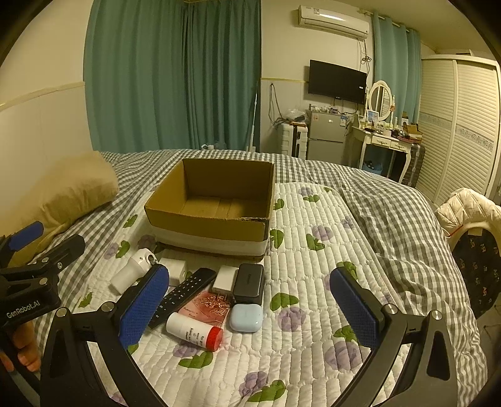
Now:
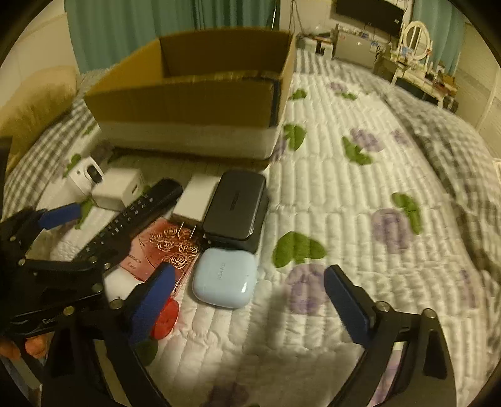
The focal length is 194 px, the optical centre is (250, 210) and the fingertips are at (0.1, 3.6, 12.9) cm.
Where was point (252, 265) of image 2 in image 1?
[260, 310]
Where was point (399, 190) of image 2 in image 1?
[342, 260]
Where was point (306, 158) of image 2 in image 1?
[284, 252]
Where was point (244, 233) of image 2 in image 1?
[255, 294]
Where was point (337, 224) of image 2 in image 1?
[304, 286]
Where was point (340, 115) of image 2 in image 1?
[307, 216]
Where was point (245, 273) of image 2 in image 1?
[257, 314]
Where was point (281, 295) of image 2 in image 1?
[276, 323]
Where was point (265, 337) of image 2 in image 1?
[271, 345]
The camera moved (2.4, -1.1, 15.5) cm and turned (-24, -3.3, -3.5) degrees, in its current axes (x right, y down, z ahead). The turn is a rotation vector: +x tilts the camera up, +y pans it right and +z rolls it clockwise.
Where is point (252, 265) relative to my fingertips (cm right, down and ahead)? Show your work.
Match in image 1: (260, 310)
Lens distortion: too large to triangulate
Estimated depth ≈ 14.4 cm
Right of the camera = (x − centre x) × depth ÷ focal length = (252 − 250) × 14.4 ÷ 194 = 0.1 cm
Down from the camera = (y − centre y) × depth ÷ focal length = (265 − 210) × 14.4 ÷ 194 = 4.1 cm
From the fingertips = (right, down, depth) − fingertips = (0.1, 4.1, 14.4) − (0.1, 3.6, 12.9) = (0.0, 0.5, 1.5) cm
Is that point where the fingertips would close? maybe
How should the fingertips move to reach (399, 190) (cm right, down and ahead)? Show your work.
Match in image 1: (342, 260)
Lens distortion: too large to triangulate
Estimated depth ≈ 16.0 cm
Right of the camera ≈ 15.9 cm
Down from the camera ≈ -2.1 cm
From the fingertips = (right, down, depth) − fingertips = (15.9, -2.1, 16.0) − (0.1, 3.6, 12.9) = (15.8, -5.7, 3.1) cm
Is that point where the fingertips would close? no
